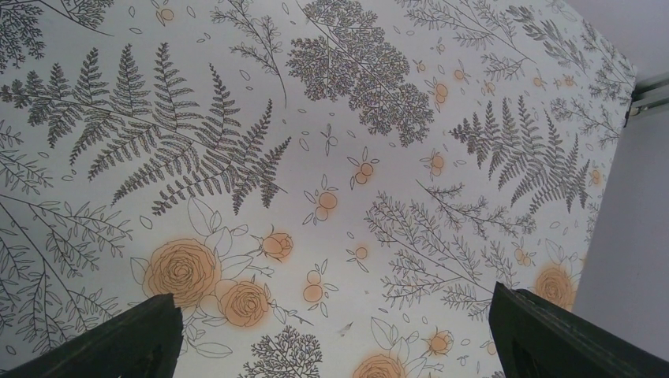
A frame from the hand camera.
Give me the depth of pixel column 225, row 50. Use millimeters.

219

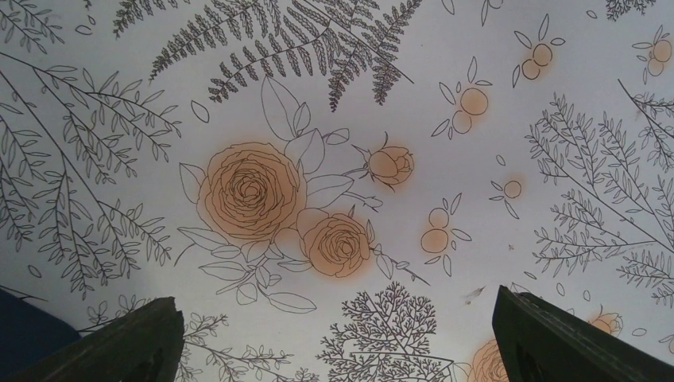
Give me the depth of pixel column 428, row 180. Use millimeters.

145

